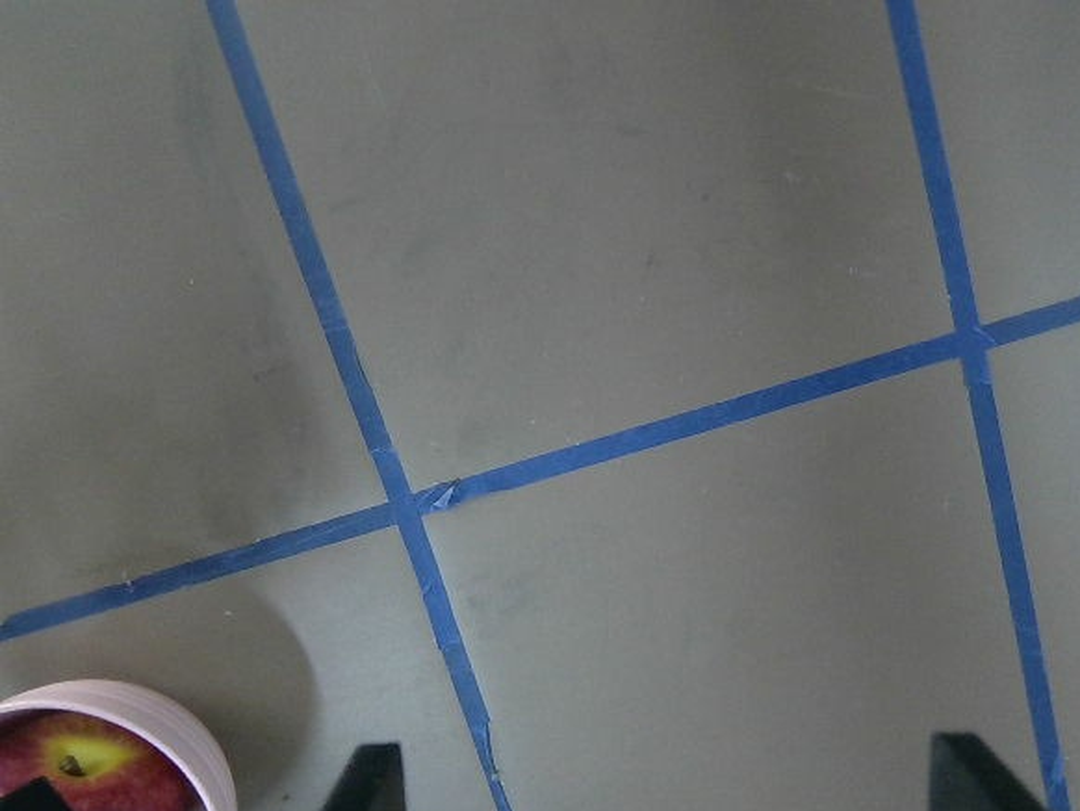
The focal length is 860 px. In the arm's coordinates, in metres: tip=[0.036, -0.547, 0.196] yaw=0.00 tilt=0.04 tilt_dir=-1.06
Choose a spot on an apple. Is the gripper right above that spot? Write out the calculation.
Apple: pixel (130, 797)
Going straight down, the gripper lands at: (620, 524)
Offset right in the image ≈ -0.185 m
Offset up in the image ≈ -0.088 m
Image right, in the arm's axes = (cos(yaw), sin(yaw)) = (cos(0.00), sin(0.00)) = (1.000, 0.000)
Image up, in the arm's axes = (-sin(yaw), cos(yaw)) = (0.000, 1.000)
Move = offset right × image right + offset up × image up = -0.185 × (1.000, 0.000) + (-0.088) × (0.000, 1.000) = (-0.185, -0.088) m
New position = tip + move = (0.036, -0.547) + (-0.185, -0.088) = (-0.149, -0.635) m
Distance to move = √((-0.185)² + (-0.088)²) = 0.205 m
Lined up (within 0.02 m)? 0.205 ≥ 0.02, so no
